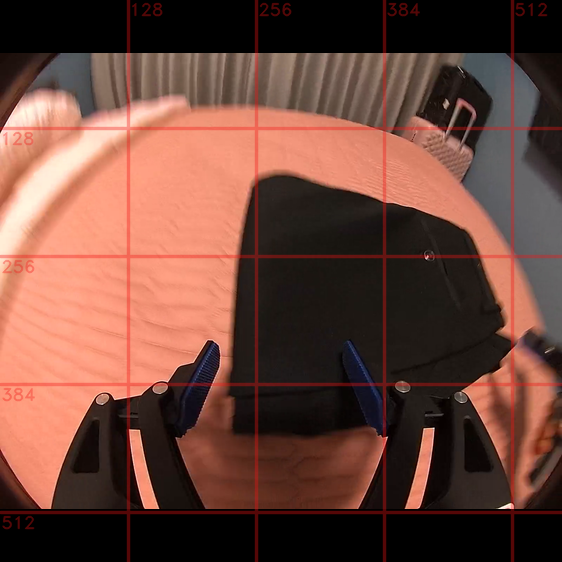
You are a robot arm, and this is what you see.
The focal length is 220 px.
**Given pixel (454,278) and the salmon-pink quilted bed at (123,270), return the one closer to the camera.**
The salmon-pink quilted bed at (123,270)

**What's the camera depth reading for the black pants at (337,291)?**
16.6 cm

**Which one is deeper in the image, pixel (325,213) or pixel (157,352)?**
Pixel (325,213)

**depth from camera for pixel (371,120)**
106.7 cm

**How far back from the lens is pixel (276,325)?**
14.8 cm

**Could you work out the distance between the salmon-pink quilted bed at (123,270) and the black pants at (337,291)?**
19.1 cm

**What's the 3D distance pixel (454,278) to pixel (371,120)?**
150.8 cm

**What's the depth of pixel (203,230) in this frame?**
19.5 cm

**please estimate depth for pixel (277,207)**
21.6 cm

